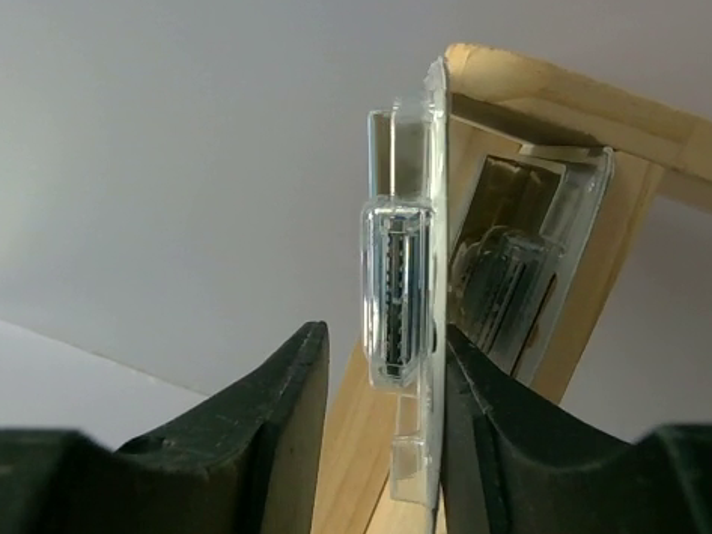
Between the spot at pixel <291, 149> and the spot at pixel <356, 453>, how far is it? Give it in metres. About 0.218 m
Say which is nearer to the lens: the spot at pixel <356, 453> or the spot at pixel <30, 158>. The spot at pixel <356, 453>
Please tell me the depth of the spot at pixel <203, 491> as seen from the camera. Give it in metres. About 0.046 m
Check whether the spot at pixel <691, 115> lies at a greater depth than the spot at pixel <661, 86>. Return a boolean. False
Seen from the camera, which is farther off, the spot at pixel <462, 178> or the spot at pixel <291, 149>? The spot at pixel <291, 149>
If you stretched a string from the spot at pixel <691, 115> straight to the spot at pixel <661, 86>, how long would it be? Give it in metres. About 0.215 m
